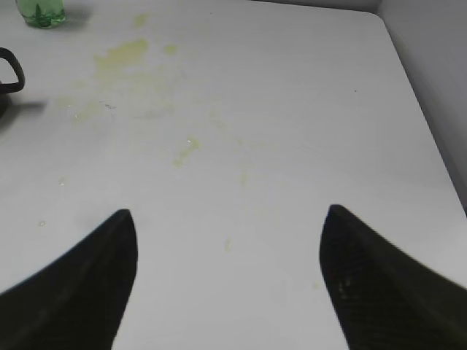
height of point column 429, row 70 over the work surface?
About 22 millimetres
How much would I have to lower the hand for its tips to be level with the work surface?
About 199 millimetres
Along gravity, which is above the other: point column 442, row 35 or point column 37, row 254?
Point column 442, row 35
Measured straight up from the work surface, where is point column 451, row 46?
About 67 millimetres
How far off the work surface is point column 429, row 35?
About 51 millimetres
